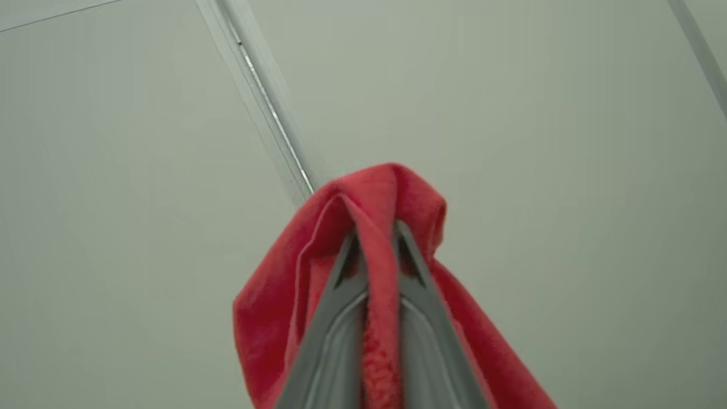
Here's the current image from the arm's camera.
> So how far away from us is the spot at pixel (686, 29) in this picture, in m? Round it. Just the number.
0.81
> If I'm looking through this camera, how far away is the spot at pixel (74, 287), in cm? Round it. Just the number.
46
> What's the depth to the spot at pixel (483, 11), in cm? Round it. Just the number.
69
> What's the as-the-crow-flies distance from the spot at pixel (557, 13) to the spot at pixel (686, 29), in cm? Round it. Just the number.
39
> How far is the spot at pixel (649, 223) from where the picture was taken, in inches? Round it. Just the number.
28
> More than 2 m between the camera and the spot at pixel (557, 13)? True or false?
False
